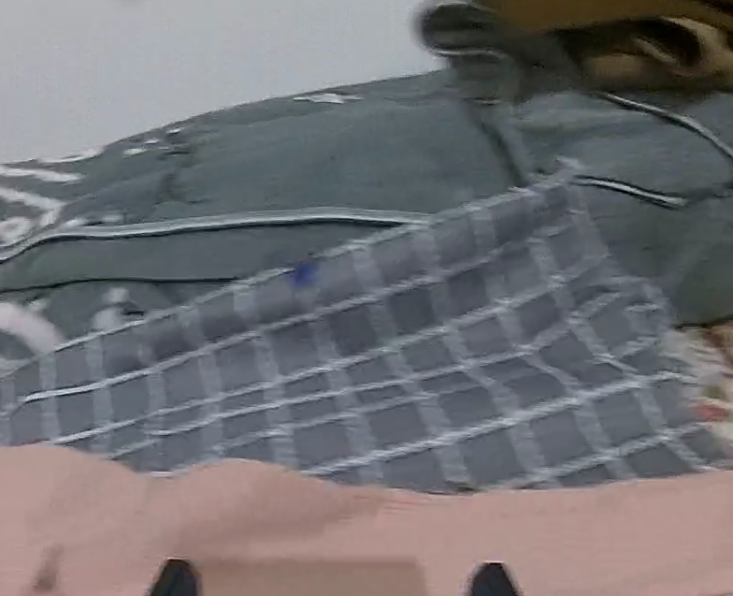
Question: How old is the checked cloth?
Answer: The photo can't show how old it is.

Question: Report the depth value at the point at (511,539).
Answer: Approx. 9.0 in

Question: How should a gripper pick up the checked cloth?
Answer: Pinch an edge and lift gently.

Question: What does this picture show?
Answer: A grey checked cloth with pale lines lies between a plain pink surface and a dark grey-green fabric item with white markings, in front of a pale background.

